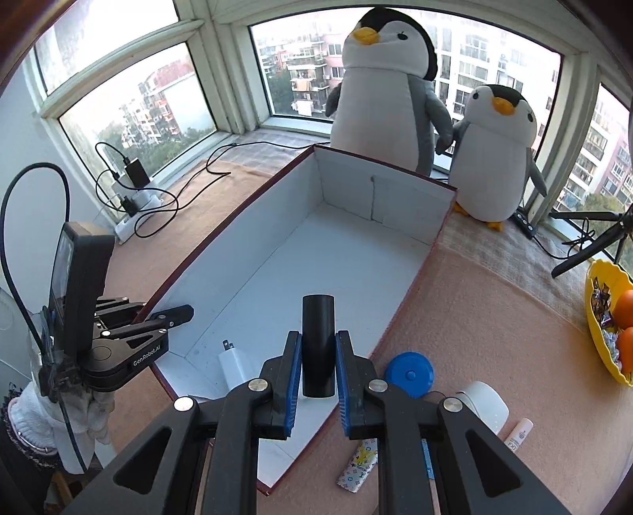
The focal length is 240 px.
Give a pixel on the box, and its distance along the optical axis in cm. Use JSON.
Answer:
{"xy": [277, 254], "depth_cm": 32.7}

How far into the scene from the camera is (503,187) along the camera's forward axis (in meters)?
0.249

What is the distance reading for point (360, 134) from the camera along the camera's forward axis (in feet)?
1.057

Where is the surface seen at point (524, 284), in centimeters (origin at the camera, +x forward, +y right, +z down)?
(25.5, 29.3, 1.3)

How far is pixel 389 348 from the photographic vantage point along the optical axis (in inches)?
9.61

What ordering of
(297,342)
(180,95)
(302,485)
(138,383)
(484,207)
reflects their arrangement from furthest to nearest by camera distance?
(180,95) > (484,207) > (138,383) > (302,485) > (297,342)

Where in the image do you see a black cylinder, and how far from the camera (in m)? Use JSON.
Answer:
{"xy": [317, 345], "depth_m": 0.116}

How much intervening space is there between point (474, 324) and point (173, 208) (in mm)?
559

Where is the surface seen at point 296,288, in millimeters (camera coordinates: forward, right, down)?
(296, -26, 16)

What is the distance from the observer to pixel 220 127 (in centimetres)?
56.7

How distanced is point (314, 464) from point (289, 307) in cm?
17.9

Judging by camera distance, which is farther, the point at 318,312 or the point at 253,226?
the point at 253,226

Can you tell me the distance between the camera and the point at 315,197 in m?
0.352

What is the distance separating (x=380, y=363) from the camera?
236 millimetres

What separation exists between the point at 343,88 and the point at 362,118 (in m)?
0.062

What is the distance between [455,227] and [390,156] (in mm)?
144

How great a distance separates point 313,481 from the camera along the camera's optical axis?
17.7cm

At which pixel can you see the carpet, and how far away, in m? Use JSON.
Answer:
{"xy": [495, 317], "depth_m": 0.239}

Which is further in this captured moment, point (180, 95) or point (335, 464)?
point (180, 95)

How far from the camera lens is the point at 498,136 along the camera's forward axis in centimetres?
20.8
